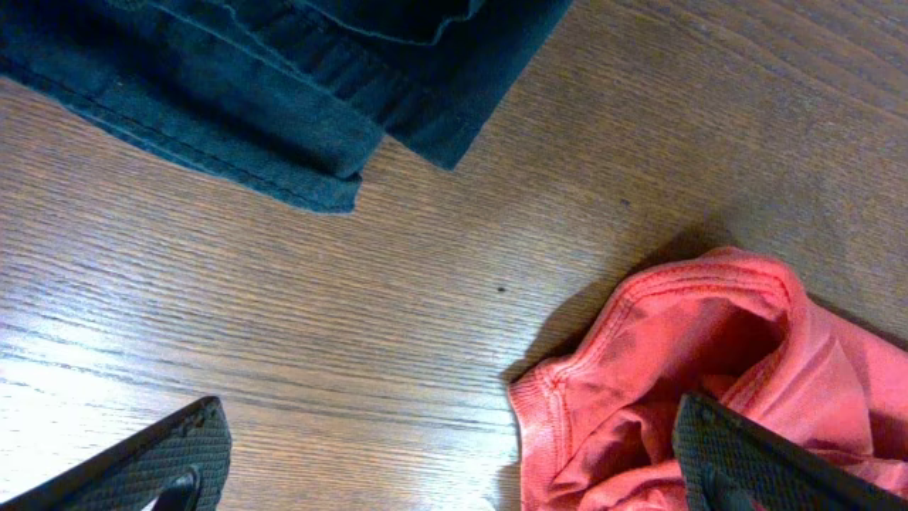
1. Should a centred tool travel away from or towards the right side of the frame to grab the wrinkled orange cloth at column 711, row 325?
towards
2. Relative to the navy garment at column 253, row 87, is the camera's pointing error a leftward one?
no
